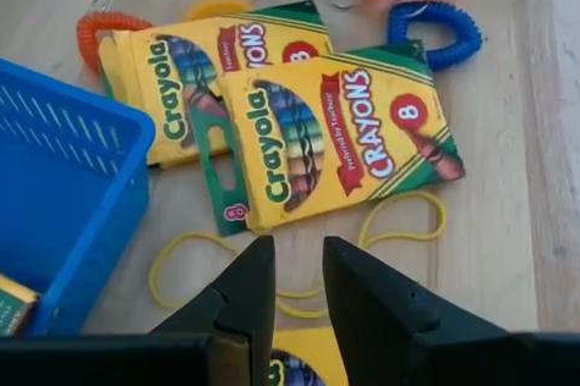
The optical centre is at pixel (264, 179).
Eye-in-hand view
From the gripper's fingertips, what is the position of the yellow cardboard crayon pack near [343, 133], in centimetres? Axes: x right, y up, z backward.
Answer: (2.4, 3.9, -6.2)
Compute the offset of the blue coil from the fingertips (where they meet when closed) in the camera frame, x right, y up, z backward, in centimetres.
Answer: (8.0, 11.3, -11.0)
